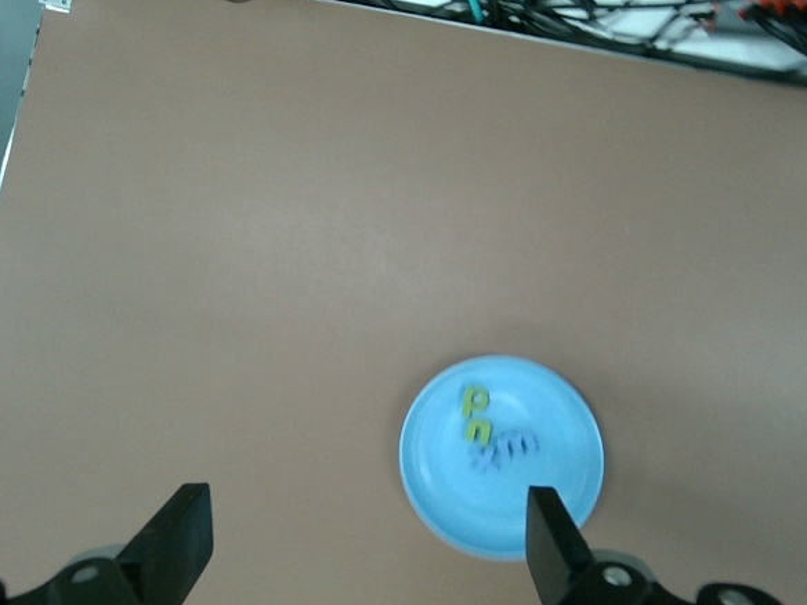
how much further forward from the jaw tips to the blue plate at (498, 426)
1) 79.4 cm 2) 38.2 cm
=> 2
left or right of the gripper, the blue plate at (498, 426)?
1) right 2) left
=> 1
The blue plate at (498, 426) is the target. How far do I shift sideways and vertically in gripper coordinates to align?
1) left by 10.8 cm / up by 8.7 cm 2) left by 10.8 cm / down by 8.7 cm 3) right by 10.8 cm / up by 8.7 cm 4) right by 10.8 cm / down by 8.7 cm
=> 4
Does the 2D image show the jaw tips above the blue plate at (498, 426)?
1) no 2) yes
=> 1
